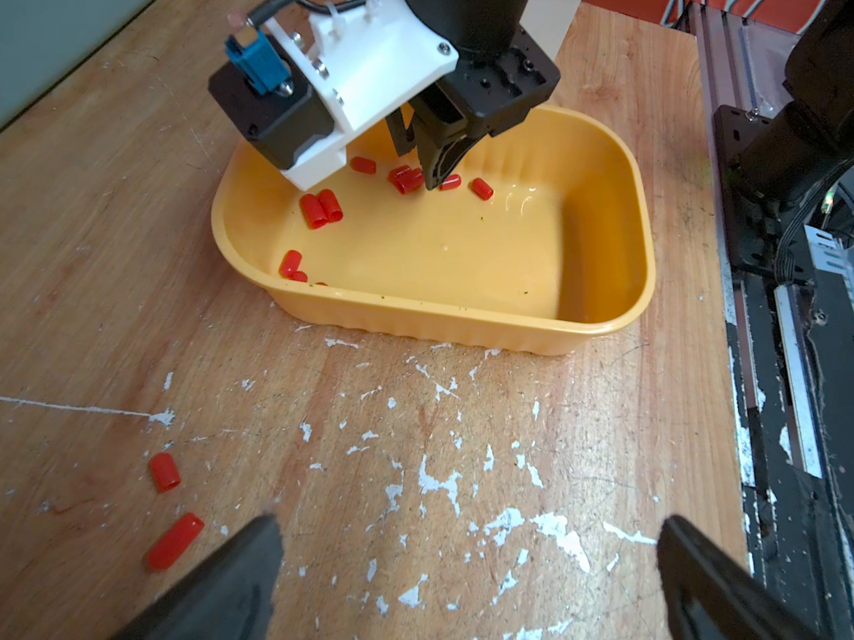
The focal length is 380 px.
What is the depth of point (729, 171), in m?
0.37
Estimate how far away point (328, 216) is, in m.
0.28
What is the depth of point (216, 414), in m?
0.21
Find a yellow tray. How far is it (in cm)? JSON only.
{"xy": [527, 272], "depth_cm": 28.6}
